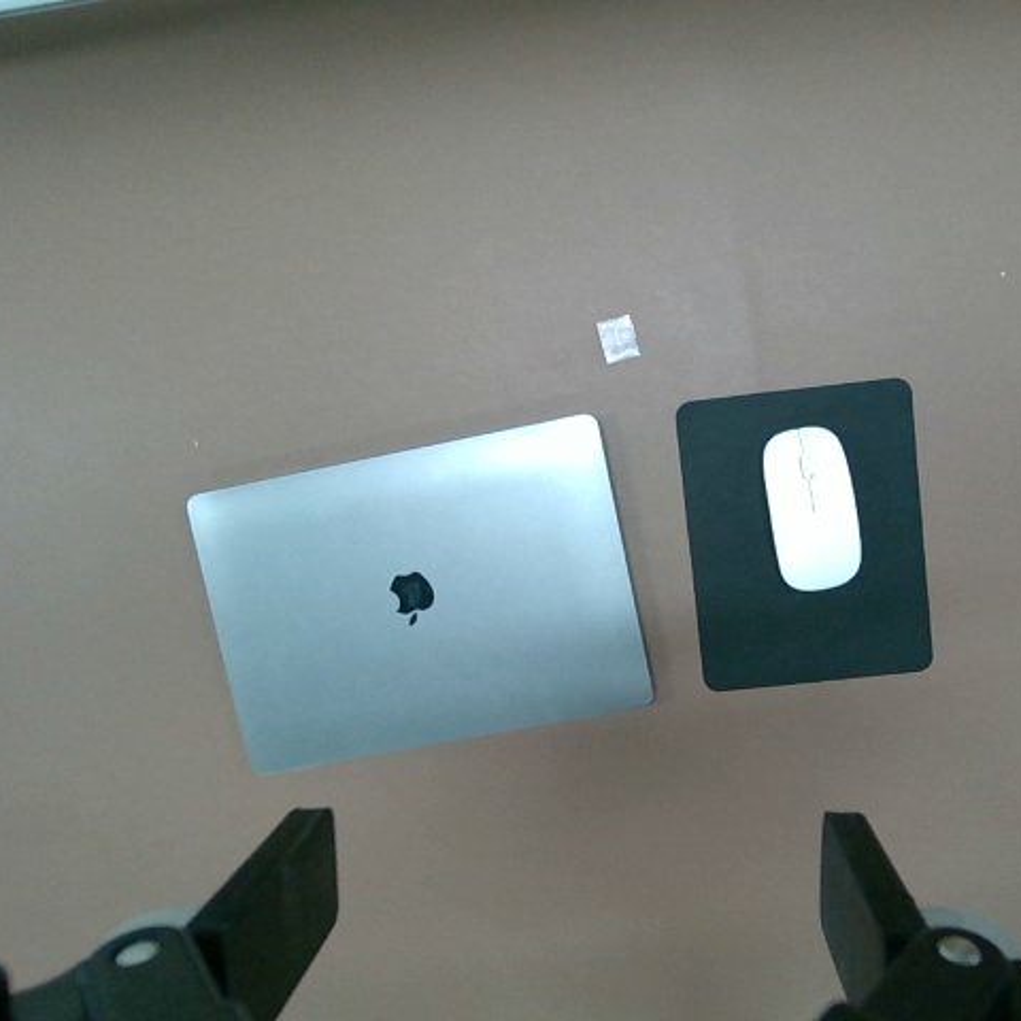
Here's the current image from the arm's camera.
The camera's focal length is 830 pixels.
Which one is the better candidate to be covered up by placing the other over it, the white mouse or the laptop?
The white mouse.

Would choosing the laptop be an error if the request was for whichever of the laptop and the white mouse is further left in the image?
No.

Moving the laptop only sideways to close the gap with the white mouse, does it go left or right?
Right.

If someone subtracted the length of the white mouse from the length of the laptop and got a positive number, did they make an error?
No.

